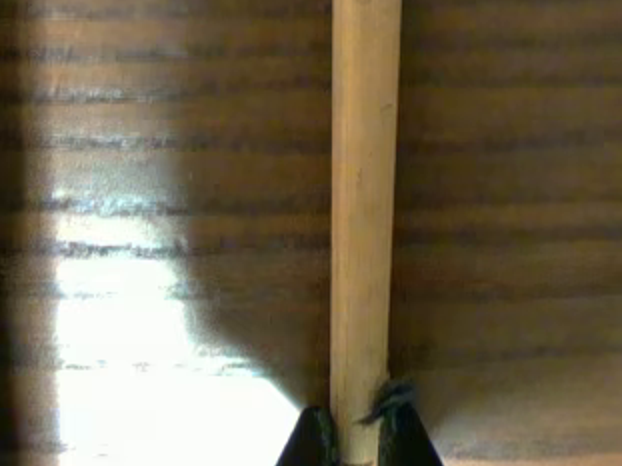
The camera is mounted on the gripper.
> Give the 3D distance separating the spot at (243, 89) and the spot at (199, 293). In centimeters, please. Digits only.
2.9
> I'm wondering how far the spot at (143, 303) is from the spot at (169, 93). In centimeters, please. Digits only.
2.9
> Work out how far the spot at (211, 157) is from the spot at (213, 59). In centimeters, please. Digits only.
1.2
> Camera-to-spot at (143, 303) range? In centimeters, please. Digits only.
9.1
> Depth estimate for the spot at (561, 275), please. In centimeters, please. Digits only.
8.7
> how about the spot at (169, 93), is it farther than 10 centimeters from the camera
nope
